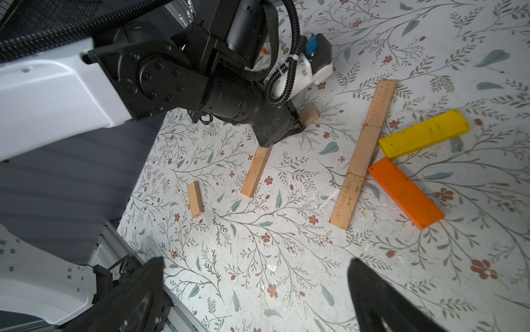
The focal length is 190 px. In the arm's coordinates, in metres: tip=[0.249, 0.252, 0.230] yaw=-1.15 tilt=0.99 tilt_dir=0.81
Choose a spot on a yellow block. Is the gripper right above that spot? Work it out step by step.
Yellow block: pixel (424, 133)
Going straight down, the gripper lands at: (332, 259)
Gap right in the picture ~ 0.142 m
Gap up in the picture ~ 0.145 m
Picture right, in the arm's axes = (cos(yaw), sin(yaw)) = (cos(-1.15), sin(-1.15)) = (0.408, -0.913)
Picture up, in the arm's axes = (-sin(yaw), cos(yaw)) = (0.913, 0.408)
Move = gap right * picture right + gap up * picture up = 0.142 * (0.408, -0.913) + 0.145 * (0.913, 0.408) = (0.190, -0.070) m
Target = tip + move = (0.249, 0.252) + (0.190, -0.070) = (0.439, 0.182) m
Length of the move = sqrt(0.190**2 + (-0.070)**2) = 0.202 m
Lined up (within 0.02 m)? 0.202 >= 0.02, so no
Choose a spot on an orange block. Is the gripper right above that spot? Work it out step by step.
Orange block: pixel (406, 192)
Going straight down, the gripper lands at: (332, 259)
Gap right in the picture ~ 0.105 m
Gap up in the picture ~ 0.075 m
Picture right, in the arm's axes = (cos(yaw), sin(yaw)) = (cos(-1.15), sin(-1.15)) = (0.408, -0.913)
Picture up, in the arm's axes = (-sin(yaw), cos(yaw)) = (0.913, 0.408)
Move = gap right * picture right + gap up * picture up = 0.105 * (0.408, -0.913) + 0.075 * (0.913, 0.408) = (0.111, -0.065) m
Target = tip + move = (0.249, 0.252) + (0.111, -0.065) = (0.360, 0.187) m
Length of the move = sqrt(0.111**2 + (-0.065)**2) = 0.129 m
Lined up (within 0.02 m)? 0.129 >= 0.02, so no
